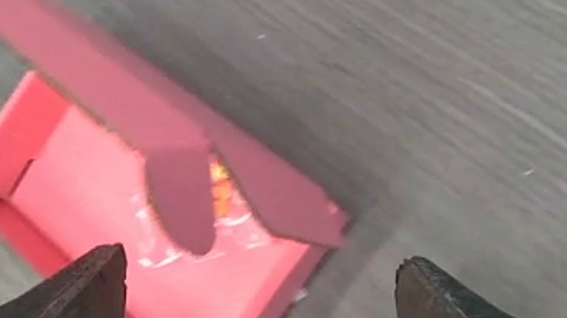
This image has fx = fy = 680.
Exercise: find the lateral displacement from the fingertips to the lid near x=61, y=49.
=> left 4.0cm
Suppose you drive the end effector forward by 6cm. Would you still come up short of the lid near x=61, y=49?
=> no
